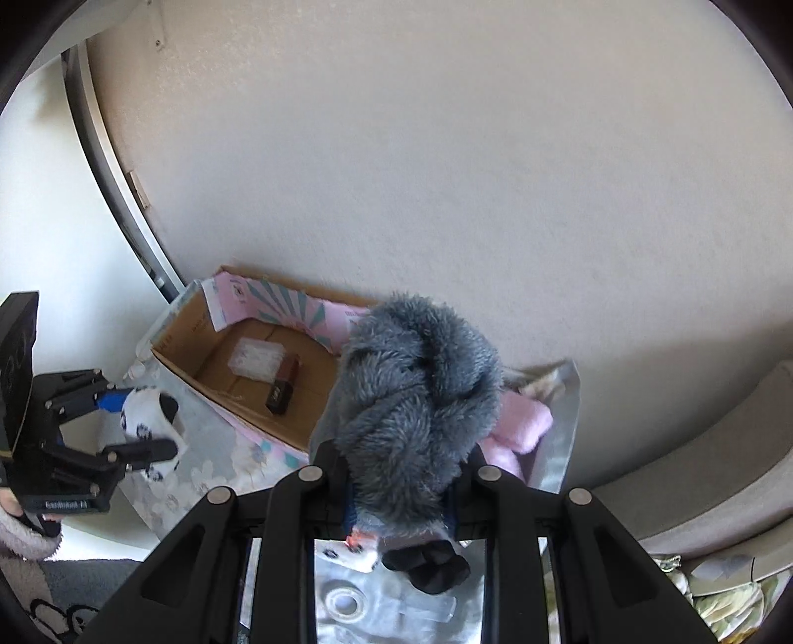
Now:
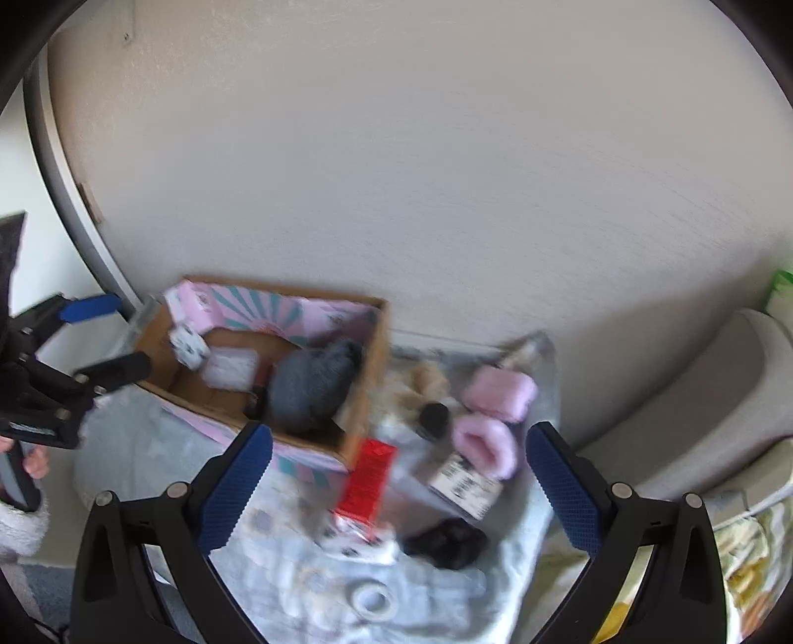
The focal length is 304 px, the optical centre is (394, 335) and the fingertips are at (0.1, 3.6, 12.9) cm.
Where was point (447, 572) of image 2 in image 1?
[421, 592]
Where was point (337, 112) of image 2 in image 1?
[351, 119]
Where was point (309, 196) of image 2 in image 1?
[330, 202]
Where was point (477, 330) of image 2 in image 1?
[500, 351]
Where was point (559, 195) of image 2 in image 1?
[583, 209]
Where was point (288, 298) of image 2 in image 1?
[314, 300]
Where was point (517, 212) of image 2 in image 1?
[537, 227]
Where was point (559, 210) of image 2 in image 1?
[584, 226]
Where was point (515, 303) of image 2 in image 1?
[539, 327]
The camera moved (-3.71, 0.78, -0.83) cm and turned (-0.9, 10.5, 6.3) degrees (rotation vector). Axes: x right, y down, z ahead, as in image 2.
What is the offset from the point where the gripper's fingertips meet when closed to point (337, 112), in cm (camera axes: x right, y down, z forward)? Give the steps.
Match in image 1: (351, 119)
Lens distortion: significant, but it mostly cancels in the depth
Without the rotation = (351, 119) rotated by (0.9, -10.5, -6.3) degrees = (265, 110)
Disparity in x = 265 - 337 = -72 px
Pixels from centre = 265 - 394 = -129 px
Depth = (focal length * move right - pixels from centre * move ahead) / disparity = (304 * (-3.71) - (-129) * (-0.83)) / (-72) = (-1127.84 - 107.07) / (-72) = -1234.91 / (-72) = 17.2 cm
Right of the camera: about -4.2 cm
Down from the camera: about -16.1 cm
Offset = (right, down, depth) - fingertips = (-4.2, -16.1, 17.2) - (0.1, 3.6, 12.9) = (-4.3, -19.7, 4.3) cm
Between the fingers? no
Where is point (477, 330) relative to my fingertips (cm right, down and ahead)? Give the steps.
Match in image 1: (500, 351)
Lens distortion: small
Without the rotation = (500, 351) rotated by (0.9, -10.5, -6.3) degrees = (442, 337)
Disparity in x = 442 - 477 = -35 px
Pixels from centre = 442 - 394 = 48 px
Depth = (focal length * move right - pixels from centre * move ahead) / disparity = (304 * (-3.71) - 48 * (-0.83)) / (-35) = (-1127.84 - (-39.84)) / (-35) = -1088 / (-35) = 31.1 cm
Right of the camera: about 8.7 cm
Down from the camera: about -0.5 cm
Offset = (right, down, depth) - fingertips = (8.7, -0.5, 31.1) - (0.1, 3.6, 12.9) = (8.6, -4.1, 18.2) cm
Between the fingers? no
